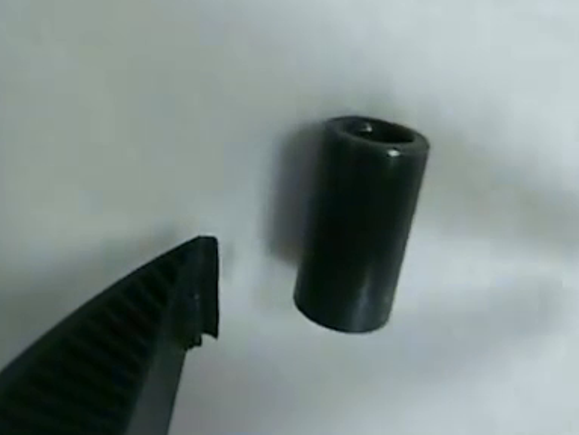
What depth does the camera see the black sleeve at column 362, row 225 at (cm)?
about 10.7 cm

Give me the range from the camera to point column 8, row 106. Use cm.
about 11.7 cm

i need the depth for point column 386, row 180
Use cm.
about 10.4 cm

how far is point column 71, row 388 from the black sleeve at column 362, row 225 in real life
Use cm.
about 4.8 cm

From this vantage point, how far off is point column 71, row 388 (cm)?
about 9.2 cm

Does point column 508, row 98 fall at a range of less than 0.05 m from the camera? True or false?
false

